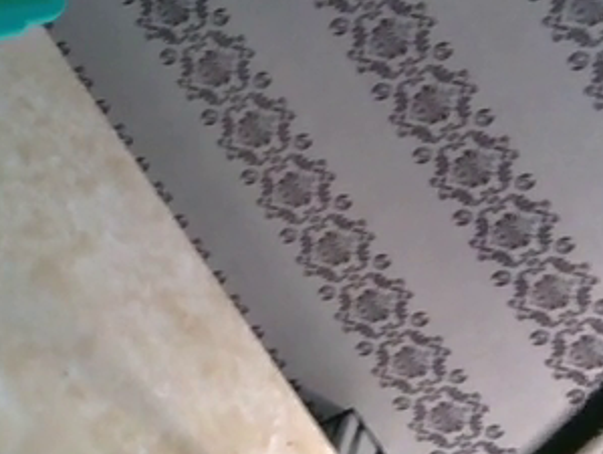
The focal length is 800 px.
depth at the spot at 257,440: 22 inches.
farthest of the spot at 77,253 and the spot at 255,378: The spot at 255,378.
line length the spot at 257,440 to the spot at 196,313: 4 inches.
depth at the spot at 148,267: 22 inches.
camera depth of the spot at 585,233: 24 inches.
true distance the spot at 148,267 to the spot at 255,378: 5 inches.
